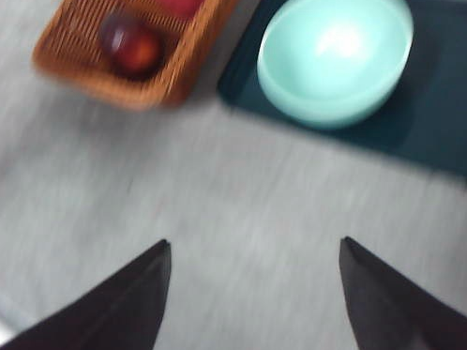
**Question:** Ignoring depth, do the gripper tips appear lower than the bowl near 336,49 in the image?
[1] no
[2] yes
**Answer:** 2

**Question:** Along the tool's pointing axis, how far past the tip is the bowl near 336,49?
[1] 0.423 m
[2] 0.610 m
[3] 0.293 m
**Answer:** 3

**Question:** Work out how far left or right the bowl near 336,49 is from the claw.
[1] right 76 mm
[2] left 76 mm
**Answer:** 1

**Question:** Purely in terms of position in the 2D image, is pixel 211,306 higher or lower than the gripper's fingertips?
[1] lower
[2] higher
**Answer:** 1

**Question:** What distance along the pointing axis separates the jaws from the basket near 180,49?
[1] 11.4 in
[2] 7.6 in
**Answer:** 1

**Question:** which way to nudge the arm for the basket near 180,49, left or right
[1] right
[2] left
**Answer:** 2

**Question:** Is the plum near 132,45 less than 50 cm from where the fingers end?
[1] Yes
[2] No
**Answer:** 1

